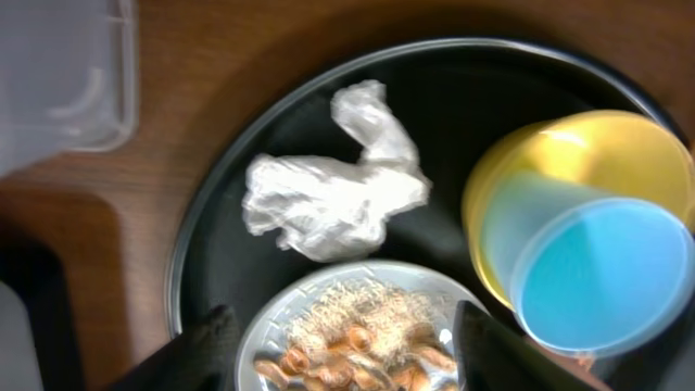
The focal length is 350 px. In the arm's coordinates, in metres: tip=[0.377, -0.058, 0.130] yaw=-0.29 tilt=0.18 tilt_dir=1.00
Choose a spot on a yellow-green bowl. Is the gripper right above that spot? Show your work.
Yellow-green bowl: pixel (606, 150)
Going straight down, the gripper lands at: (336, 195)
Error right in the picture ≈ 0.149 m
Error up in the picture ≈ 0.031 m
Picture right, in the arm's axes = (cos(yaw), sin(yaw)) = (cos(-0.29), sin(-0.29)) = (0.958, -0.286)
Picture up, in the arm's axes = (-sin(yaw), cos(yaw)) = (0.286, 0.958)
Move = error right * picture right + error up * picture up = 0.149 * (0.958, -0.286) + 0.031 * (0.286, 0.958) = (0.152, -0.013) m
New position = tip + move = (0.377, -0.058) + (0.152, -0.013) = (0.529, -0.071) m
Length of the move = sqrt(0.152^2 + (-0.013)^2) = 0.153 m
Lined up (within 0.02 m)? 0.153 >= 0.02, so no
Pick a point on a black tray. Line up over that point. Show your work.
Black tray: pixel (474, 87)
Going straight down, the gripper lands at: (336, 195)
Error right in the picture ≈ 0.082 m
Error up in the picture ≈ 0.064 m
Picture right, in the arm's axes = (cos(yaw), sin(yaw)) = (cos(-0.29), sin(-0.29)) = (0.958, -0.286)
Picture up, in the arm's axes = (-sin(yaw), cos(yaw)) = (0.286, 0.958)
Move = error right * picture right + error up * picture up = 0.082 * (0.958, -0.286) + 0.064 * (0.286, 0.958) = (0.097, 0.038) m
New position = tip + move = (0.377, -0.058) + (0.097, 0.038) = (0.474, -0.020) m
Length of the move = sqrt(0.097^2 + 0.038^2) = 0.104 m
Lined up before moving (within 0.02 m)? 0.104 >= 0.02, so no
